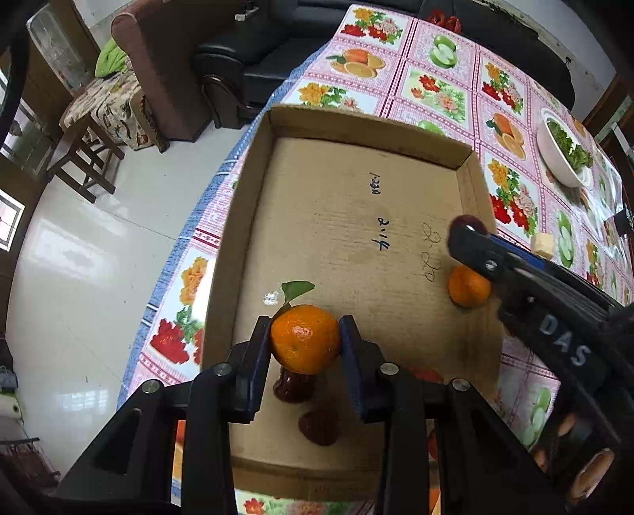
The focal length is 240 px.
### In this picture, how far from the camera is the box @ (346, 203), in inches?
About 7.8 inches from the camera.

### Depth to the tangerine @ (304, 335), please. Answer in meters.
I'd estimate 0.101 meters.

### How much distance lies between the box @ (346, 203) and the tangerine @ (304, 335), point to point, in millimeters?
Best guess: 130 millimeters.

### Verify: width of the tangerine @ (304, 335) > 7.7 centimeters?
no

